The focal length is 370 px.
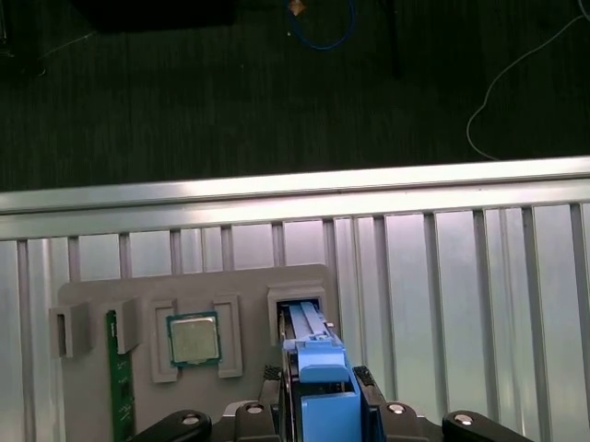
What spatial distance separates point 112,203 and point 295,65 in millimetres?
956

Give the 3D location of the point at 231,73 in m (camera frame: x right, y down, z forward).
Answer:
(-0.191, -0.458, 1.093)

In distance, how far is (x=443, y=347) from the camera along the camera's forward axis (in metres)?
0.281

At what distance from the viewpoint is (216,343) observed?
0.260m

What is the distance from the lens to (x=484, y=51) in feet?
3.723

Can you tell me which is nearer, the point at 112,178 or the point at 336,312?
the point at 336,312

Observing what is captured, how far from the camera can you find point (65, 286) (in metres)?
0.271

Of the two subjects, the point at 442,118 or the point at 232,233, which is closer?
the point at 232,233

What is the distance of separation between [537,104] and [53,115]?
1.489 metres

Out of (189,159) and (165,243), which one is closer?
(165,243)

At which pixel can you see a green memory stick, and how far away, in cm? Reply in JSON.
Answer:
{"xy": [113, 373], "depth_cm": 24.6}

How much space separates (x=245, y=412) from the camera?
4.12 inches

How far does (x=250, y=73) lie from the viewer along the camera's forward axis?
1094 mm

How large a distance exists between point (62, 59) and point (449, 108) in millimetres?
1184

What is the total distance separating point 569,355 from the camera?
0.926 feet

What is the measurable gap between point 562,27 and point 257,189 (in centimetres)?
137.5

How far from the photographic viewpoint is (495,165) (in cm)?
28.6

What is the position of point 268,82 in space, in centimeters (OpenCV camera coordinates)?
(-8.0, -43.0, 109.6)
